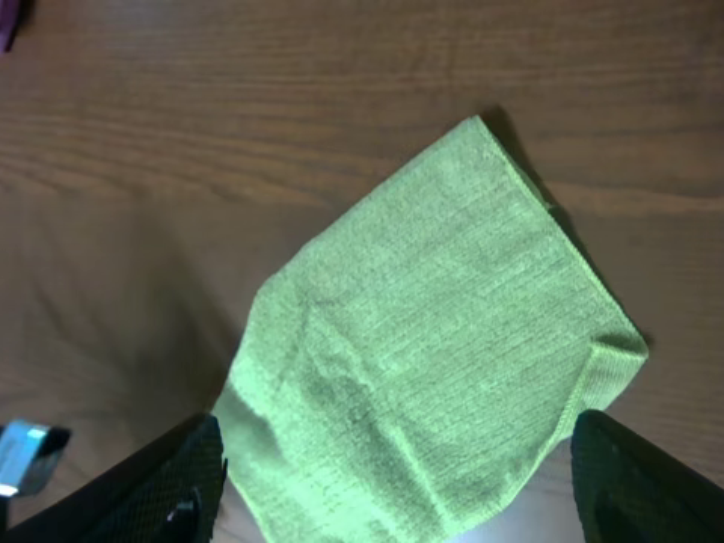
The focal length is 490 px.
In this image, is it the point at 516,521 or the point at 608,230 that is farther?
the point at 516,521

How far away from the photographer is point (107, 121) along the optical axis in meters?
0.419

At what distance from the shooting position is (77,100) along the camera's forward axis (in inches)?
17.02

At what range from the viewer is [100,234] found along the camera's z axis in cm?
42.4

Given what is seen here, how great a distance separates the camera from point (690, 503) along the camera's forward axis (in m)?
0.058

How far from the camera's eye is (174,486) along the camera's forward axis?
7.7 centimetres

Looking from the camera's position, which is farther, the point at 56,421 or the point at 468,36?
the point at 56,421

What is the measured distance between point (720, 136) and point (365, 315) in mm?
229

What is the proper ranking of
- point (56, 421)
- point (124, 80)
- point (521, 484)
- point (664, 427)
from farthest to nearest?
point (56, 421)
point (124, 80)
point (521, 484)
point (664, 427)

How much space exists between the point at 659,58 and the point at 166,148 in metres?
0.347

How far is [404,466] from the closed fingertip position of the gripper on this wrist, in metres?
0.247

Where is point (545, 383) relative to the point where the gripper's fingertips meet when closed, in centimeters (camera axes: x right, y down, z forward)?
(10.4, 3.3, 19.2)

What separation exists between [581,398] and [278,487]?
0.220 meters

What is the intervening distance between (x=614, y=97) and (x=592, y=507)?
0.830 feet

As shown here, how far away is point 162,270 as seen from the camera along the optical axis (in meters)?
0.399

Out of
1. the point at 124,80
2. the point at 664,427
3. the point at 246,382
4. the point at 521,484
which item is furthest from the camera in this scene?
the point at 124,80

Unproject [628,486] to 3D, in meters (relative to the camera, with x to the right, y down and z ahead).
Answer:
(0.040, 0.032, 0.071)

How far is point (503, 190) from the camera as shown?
0.954 ft

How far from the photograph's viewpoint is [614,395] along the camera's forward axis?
0.271m

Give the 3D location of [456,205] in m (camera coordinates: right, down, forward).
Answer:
(0.059, -0.041, 0.303)

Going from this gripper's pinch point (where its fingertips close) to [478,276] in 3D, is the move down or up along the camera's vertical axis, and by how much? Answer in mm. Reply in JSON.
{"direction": "up", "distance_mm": 31}

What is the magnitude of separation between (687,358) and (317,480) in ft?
0.811

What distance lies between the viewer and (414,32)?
31.3cm

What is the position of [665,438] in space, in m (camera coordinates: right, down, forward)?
(0.170, 0.093, 0.262)

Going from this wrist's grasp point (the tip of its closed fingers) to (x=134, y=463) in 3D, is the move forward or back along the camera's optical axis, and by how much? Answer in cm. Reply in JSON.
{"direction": "back", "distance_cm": 2.1}

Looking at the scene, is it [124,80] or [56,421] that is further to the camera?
[56,421]

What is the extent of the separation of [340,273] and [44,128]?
1.043 ft
